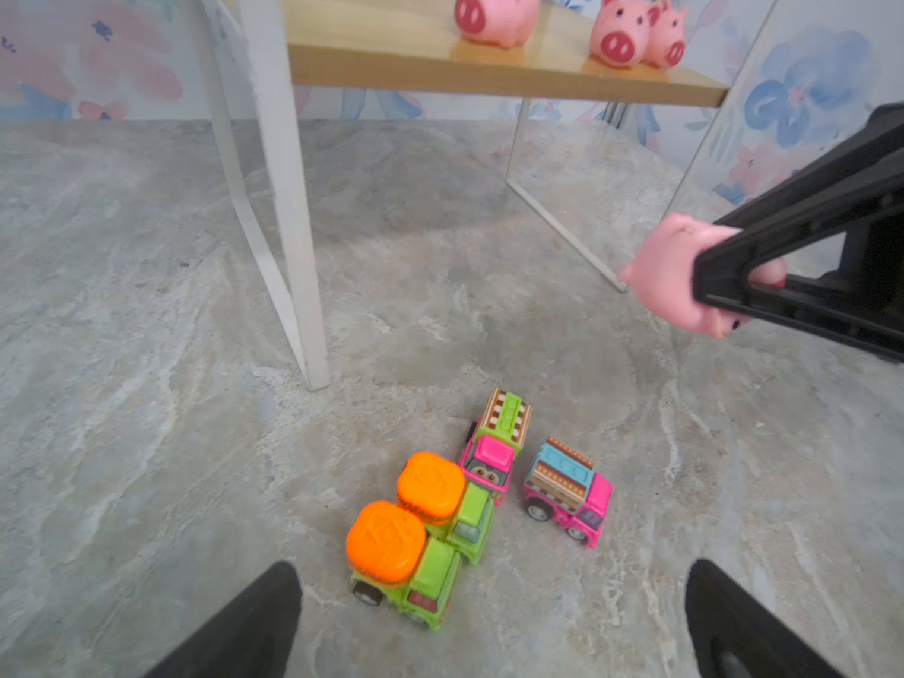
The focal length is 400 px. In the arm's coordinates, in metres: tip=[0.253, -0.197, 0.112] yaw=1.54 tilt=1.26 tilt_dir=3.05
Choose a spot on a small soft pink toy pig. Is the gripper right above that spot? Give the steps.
Small soft pink toy pig: pixel (669, 268)
Spot straight below the gripper: (439, 671)
Error right in the image: about 0.050 m
Error up in the image: about 0.075 m
Image right, in the arm's axes = (cos(yaw), sin(yaw)) = (cos(1.54), sin(1.54)) = (0.031, 1.000)
Image up, in the arm's axes = (-sin(yaw), cos(yaw)) = (-1.000, 0.031)
Move = error right * image right + error up * image up = 0.050 * (0.031, 1.000) + 0.075 * (-1.000, 0.031) = (-0.073, 0.052) m
Goal = tip + move = (0.253, -0.197) + (-0.073, 0.052) = (0.180, -0.145) m
Length of the move = sqrt((-0.073)^2 + 0.052^2) = 0.090 m
Lined up (within 0.02 m)? 0.090 >= 0.02, so no
